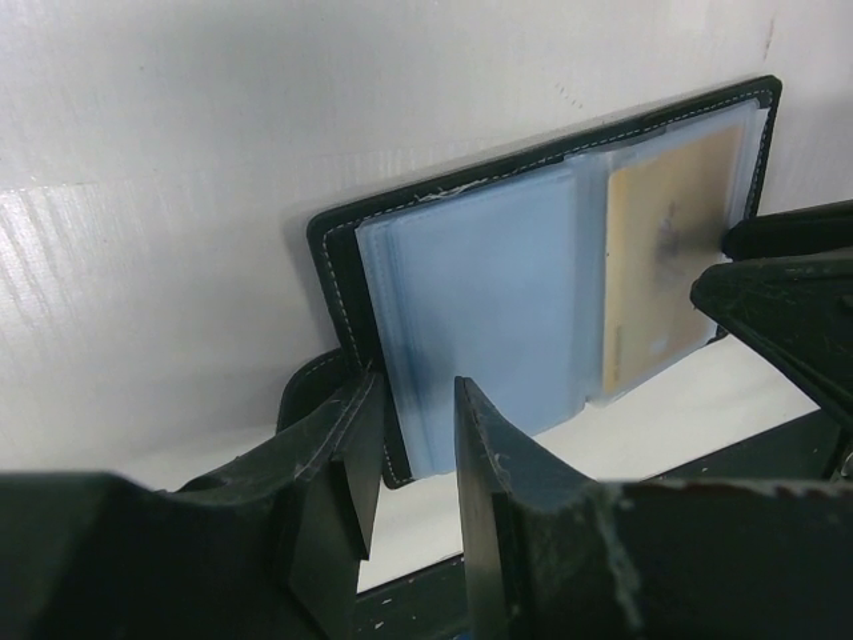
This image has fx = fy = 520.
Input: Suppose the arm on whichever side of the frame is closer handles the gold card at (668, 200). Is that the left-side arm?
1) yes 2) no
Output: 2
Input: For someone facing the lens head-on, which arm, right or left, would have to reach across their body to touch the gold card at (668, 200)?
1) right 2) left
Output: 1
